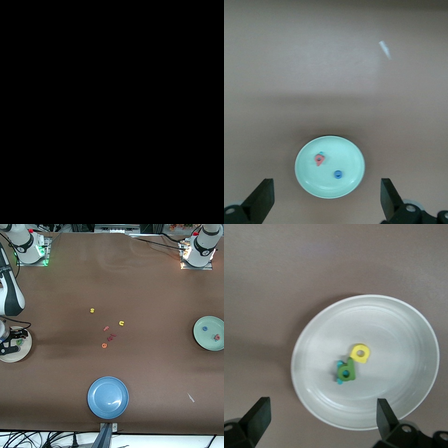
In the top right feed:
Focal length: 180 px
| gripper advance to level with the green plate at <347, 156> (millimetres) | 369 |
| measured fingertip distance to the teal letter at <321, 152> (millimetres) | 373 |
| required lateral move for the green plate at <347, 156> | right |
